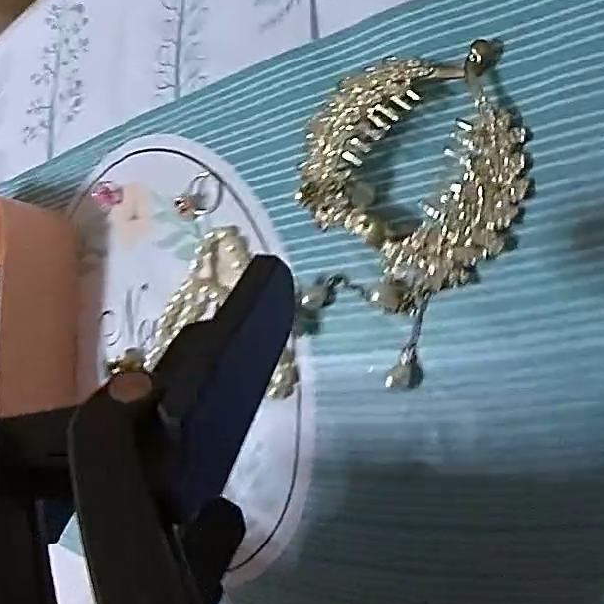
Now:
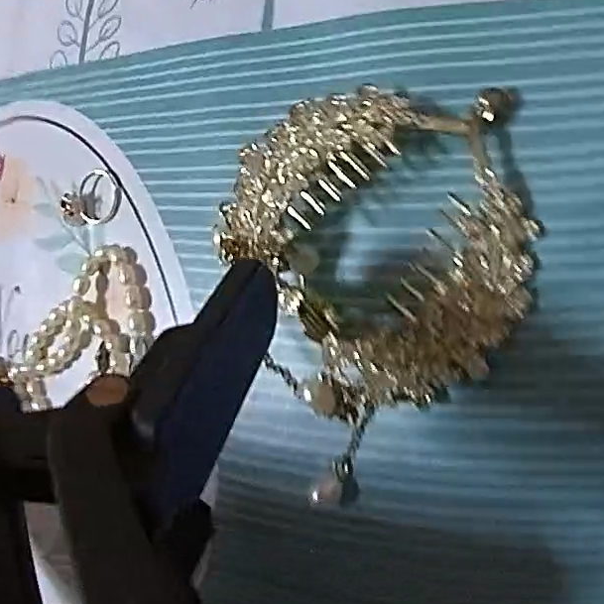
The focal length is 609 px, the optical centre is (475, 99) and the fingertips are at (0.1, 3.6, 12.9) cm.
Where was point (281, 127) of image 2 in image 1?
[332, 99]
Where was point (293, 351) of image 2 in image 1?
[360, 269]
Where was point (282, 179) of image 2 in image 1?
[336, 133]
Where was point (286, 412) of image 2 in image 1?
[363, 324]
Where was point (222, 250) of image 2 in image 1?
[302, 200]
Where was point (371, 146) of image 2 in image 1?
[396, 97]
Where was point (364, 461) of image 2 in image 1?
[425, 346]
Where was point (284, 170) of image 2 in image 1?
[337, 127]
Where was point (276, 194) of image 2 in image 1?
[334, 145]
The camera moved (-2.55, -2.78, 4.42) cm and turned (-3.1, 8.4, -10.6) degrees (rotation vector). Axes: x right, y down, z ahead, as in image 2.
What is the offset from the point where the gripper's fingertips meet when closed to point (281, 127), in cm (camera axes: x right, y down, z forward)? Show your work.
In image 1: (332, 99)
Lens distortion: small
Without the rotation = (332, 99) rotated by (3.1, -8.4, 10.6) degrees = (239, 29)
Parallax in y = 29 − 127 = -98 px
Pixels from centre = 29 − 99 = -70 px
Depth = (focal length × move down − pixels from centre × move ahead) ÷ parallax = (609 × (-2.78) − (-70) × 4.42) ÷ (-98) = (-1693.02 − (-309.4)) ÷ (-98) = -1383.62 ÷ (-98) = 14.1 cm
Right of the camera ≈ -4.7 cm
Down from the camera ≈ 0.7 cm
From the fingertips = (right, down, depth) − fingertips = (-4.7, 0.7, 14.1) − (0.1, 3.6, 12.9) = (-4.8, -2.9, 1.2) cm
Is that point where the fingertips would close? no
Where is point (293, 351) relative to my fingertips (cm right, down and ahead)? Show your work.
In image 1: (360, 269)
Lens distortion: too large to triangulate
Depth ≈ 13.6 cm
Right of the camera ≈ -4.5 cm
Down from the camera ≈ 6.2 cm
From the fingertips = (right, down, depth) − fingertips = (-4.5, 6.2, 13.6) − (0.1, 3.6, 12.9) = (-4.6, 2.6, 0.7) cm
Is that point where the fingertips would close? no
